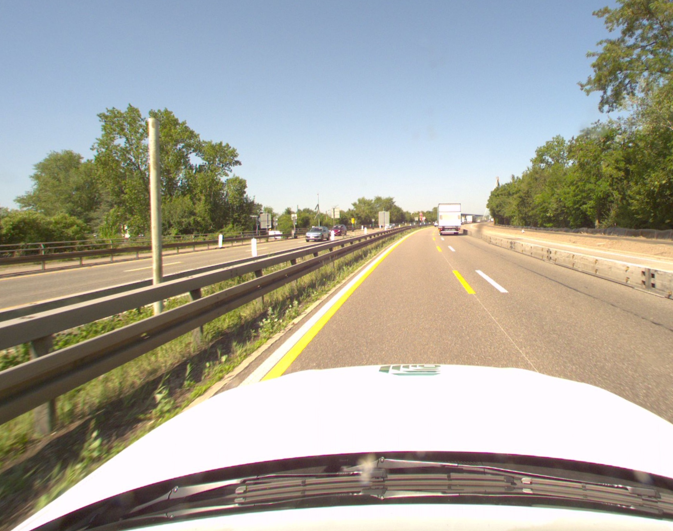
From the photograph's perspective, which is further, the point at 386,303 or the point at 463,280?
the point at 463,280

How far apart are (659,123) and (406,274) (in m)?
28.3

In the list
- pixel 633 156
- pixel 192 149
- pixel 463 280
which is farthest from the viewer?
pixel 192 149

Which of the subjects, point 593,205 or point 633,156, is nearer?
point 633,156

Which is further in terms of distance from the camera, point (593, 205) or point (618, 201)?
point (593, 205)

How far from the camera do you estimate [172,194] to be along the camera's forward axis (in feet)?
179

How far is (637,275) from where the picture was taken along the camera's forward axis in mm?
7285

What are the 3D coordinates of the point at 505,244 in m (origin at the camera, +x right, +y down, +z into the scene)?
(9.46, -1.09, 19.81)

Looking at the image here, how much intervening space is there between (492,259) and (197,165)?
47270 mm

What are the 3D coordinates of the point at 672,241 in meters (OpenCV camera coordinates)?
(16.44, -1.02, 15.89)

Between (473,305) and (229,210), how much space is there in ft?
161

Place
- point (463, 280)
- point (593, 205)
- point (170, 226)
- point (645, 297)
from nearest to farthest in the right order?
1. point (645, 297)
2. point (463, 280)
3. point (593, 205)
4. point (170, 226)

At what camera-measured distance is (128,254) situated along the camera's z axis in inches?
1222

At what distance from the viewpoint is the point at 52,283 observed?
53.3 ft

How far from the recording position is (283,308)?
693cm

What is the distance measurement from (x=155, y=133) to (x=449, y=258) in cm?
1134

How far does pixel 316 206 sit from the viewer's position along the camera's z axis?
250 ft

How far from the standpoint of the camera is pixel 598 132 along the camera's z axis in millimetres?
26619

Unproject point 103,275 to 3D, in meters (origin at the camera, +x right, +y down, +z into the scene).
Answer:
(-9.62, 0.27, 18.36)

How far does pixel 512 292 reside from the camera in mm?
7493

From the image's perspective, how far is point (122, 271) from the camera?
19.7 meters

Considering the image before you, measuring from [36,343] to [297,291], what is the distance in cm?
521

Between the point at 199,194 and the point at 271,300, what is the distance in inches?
1918
